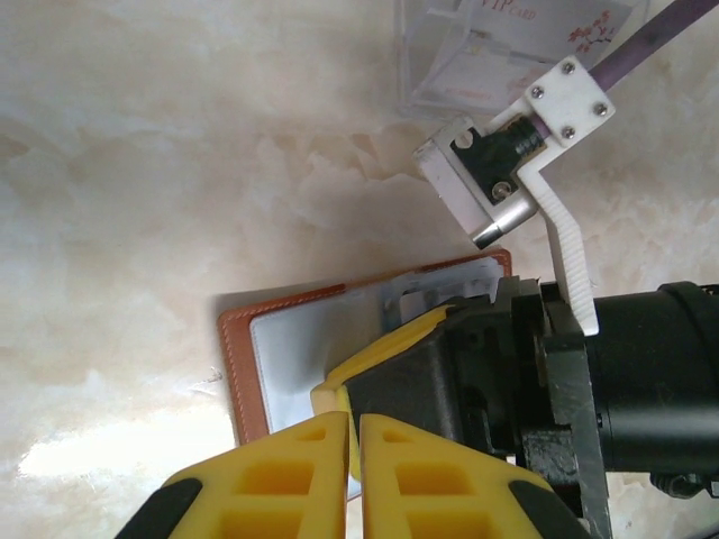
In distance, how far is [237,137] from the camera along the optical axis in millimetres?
177

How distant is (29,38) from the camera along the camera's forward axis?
0.474 feet

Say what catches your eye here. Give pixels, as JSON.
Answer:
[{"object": "credit cards", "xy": [444, 294]}, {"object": "clear box", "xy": [494, 51]}]

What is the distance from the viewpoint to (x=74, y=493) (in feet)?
0.539

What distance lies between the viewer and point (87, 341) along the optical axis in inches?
6.34

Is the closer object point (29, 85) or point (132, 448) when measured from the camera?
point (29, 85)

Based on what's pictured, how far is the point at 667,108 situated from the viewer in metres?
0.296

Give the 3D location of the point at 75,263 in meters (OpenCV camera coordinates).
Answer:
(-0.099, -0.004, 0.157)

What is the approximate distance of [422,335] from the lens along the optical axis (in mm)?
153

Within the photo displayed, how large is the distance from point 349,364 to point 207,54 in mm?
135

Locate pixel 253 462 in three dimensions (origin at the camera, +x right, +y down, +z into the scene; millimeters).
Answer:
(-16, 30, 70)

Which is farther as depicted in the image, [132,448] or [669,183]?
[669,183]

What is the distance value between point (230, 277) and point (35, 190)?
2.88 inches

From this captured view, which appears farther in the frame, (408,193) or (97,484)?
(408,193)

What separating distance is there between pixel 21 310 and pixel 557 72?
0.187m

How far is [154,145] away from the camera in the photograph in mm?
164

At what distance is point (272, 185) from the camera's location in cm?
18.5
